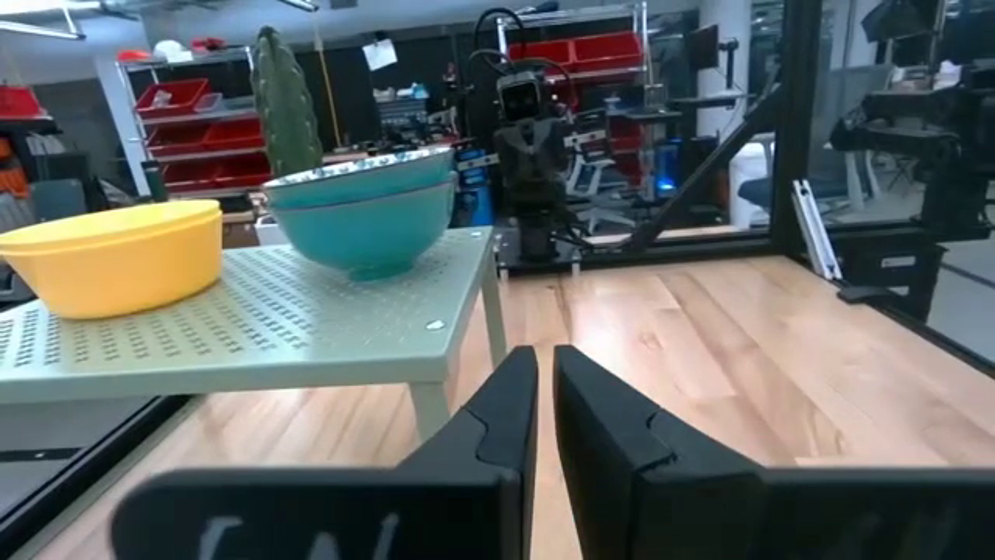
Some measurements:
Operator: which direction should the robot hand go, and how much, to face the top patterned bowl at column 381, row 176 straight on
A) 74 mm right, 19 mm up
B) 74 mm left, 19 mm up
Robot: B
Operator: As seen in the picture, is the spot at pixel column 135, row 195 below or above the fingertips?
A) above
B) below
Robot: A
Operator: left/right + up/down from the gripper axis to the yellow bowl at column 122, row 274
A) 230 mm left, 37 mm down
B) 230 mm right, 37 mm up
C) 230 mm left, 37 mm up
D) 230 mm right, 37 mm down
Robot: A
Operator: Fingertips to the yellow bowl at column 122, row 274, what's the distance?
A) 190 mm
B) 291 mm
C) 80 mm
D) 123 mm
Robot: B
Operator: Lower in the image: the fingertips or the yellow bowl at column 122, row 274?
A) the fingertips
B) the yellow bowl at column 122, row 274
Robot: A
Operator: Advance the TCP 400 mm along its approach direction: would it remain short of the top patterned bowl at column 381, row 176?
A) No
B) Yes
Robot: A
